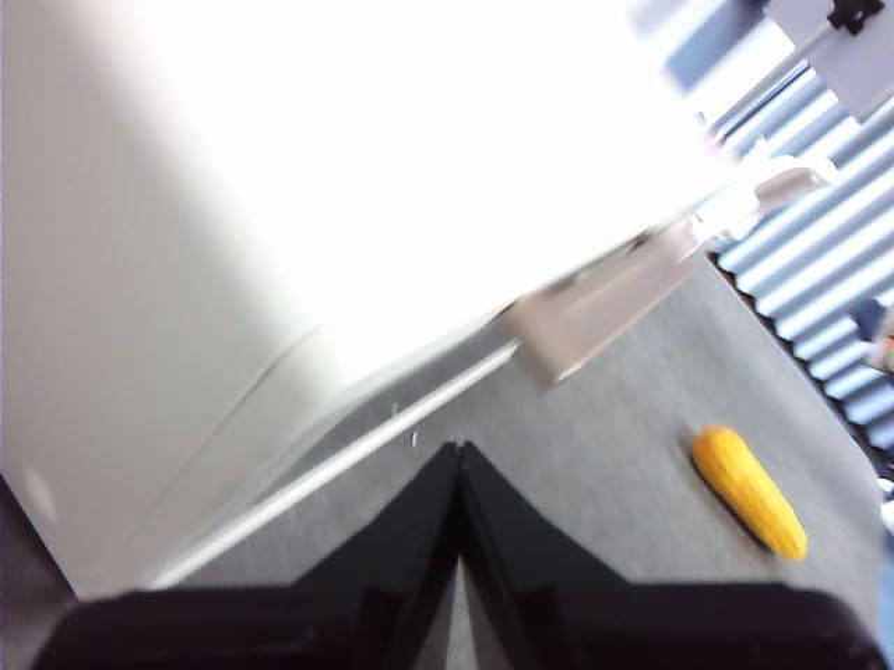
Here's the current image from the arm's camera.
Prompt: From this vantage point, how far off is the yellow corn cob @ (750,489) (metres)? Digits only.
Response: 0.550

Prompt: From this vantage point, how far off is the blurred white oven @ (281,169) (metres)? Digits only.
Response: 0.126

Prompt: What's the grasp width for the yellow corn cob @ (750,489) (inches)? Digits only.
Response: 1.9

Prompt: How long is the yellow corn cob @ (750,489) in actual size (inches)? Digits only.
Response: 5.3

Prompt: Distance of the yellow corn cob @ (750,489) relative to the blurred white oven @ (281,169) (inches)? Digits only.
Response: 21.2

